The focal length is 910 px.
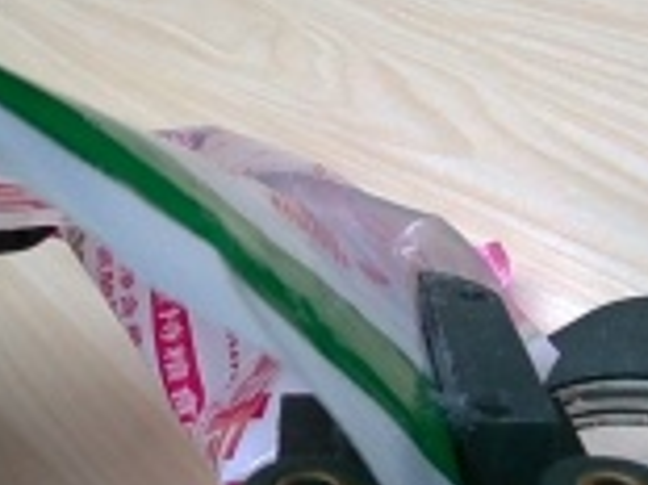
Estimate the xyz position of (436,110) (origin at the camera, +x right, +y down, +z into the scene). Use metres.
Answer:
(0.040, -0.046, 0.324)

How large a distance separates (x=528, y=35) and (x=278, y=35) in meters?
0.10

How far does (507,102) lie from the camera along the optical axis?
0.32 m

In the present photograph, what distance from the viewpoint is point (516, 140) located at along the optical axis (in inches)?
11.95

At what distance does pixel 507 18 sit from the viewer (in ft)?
1.15

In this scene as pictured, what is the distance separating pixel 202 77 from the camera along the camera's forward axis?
37.6cm

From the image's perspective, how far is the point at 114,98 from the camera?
381mm

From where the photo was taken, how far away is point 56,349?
0.29 m

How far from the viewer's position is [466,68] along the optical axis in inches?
13.20

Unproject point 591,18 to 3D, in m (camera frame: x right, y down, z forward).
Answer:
(0.099, -0.082, 0.338)

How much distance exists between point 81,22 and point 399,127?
188mm

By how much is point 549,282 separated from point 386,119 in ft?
0.32

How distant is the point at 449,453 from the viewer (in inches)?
3.17

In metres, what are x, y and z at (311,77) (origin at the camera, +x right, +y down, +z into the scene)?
(-0.005, -0.064, 0.357)

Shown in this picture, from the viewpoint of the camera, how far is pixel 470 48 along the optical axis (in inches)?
13.54
